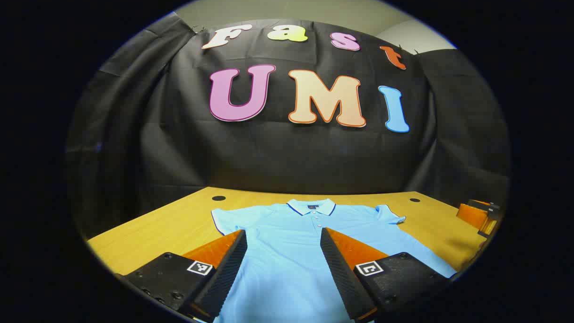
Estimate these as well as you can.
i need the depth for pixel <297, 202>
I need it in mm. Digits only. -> 503
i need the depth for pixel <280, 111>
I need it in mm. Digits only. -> 589
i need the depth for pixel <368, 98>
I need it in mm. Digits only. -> 582
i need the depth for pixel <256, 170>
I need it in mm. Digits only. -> 616
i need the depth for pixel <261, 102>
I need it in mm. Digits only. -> 582
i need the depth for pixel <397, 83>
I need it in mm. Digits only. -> 555
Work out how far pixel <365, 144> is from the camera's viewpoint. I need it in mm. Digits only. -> 600
